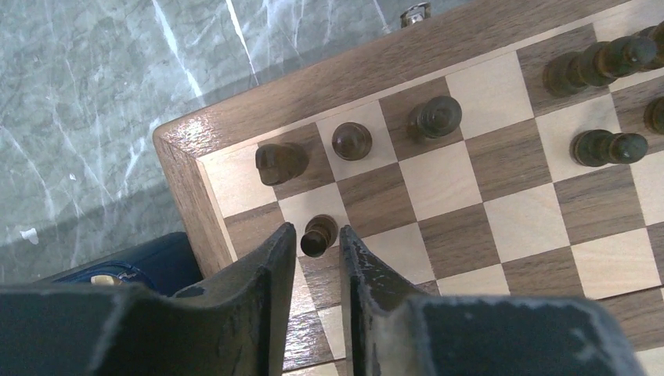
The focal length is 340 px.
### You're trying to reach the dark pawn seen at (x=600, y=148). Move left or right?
right

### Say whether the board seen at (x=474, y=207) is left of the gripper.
No

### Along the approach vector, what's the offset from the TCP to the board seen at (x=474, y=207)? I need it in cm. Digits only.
1.1

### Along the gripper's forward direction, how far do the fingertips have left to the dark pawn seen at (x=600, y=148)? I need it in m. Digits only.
0.015

